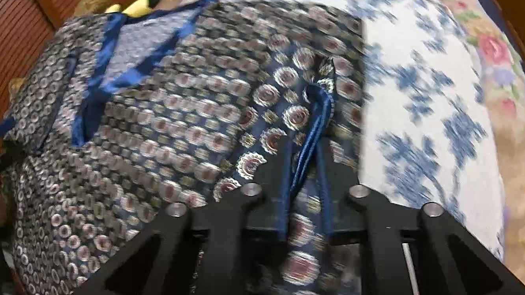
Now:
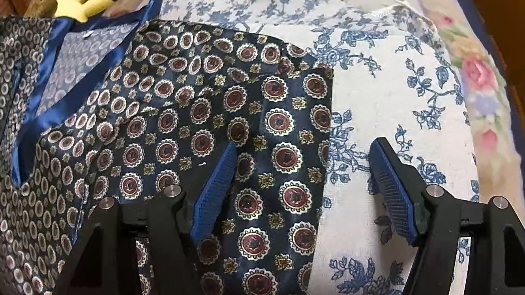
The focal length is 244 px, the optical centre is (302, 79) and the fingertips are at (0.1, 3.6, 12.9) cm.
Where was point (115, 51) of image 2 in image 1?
[183, 27]
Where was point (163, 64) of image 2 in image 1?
[232, 29]
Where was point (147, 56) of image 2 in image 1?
[216, 25]
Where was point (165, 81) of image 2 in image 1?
[236, 39]
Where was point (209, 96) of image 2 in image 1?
[276, 43]
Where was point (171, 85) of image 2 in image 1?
[242, 41]
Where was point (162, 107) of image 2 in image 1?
[237, 54]
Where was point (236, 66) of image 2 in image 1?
[295, 25]
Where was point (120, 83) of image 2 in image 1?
[193, 46]
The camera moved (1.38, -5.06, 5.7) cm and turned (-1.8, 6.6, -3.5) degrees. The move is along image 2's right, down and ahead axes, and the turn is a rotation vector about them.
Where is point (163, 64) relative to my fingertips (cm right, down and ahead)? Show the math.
In image 1: (232, 29)
Lens distortion: noticeable, but triangulation still works here
Corrected for the turn = (232, 29) rotated by (1.8, -6.6, 3.5) degrees = (203, 13)
Shift in y = 13 - 64 = -51 px
Pixels from centre = 13 - 79 = -66 px
Depth = (focal length × move down - pixels from centre × move ahead) / shift = (244 × (-5.06) - (-66) × 5.7) / (-51) = (-1234.64 - (-376.2)) / (-51) = -858.44 / (-51) = 16.8 cm
Right of the camera ≈ -10.9 cm
Down from the camera ≈ -1.2 cm
Offset = (right, down, depth) - fingertips = (-10.9, -1.2, 16.8) - (0.1, 3.6, 12.9) = (-11.0, -4.8, 3.9) cm
Between the fingers? no
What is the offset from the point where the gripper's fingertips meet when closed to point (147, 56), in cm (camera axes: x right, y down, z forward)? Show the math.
In image 1: (216, 25)
Lens distortion: noticeable, but triangulation still works here
Corrected for the turn = (216, 25) rotated by (1.8, -6.6, 3.5) degrees = (186, 8)
Shift in y = 8 - 56 = -48 px
Pixels from centre = 8 - 79 = -71 px
Depth = (focal length × move down - pixels from centre × move ahead) / shift = (244 × (-5.06) - (-71) × 5.7) / (-48) = (-1234.64 - (-404.7)) / (-48) = -829.94 / (-48) = 17.3 cm
Right of the camera ≈ -13.0 cm
Down from the camera ≈ -1.9 cm
Offset = (right, down, depth) - fingertips = (-13.0, -1.9, 17.3) - (0.1, 3.6, 12.9) = (-13.1, -5.5, 4.4) cm
Between the fingers? no
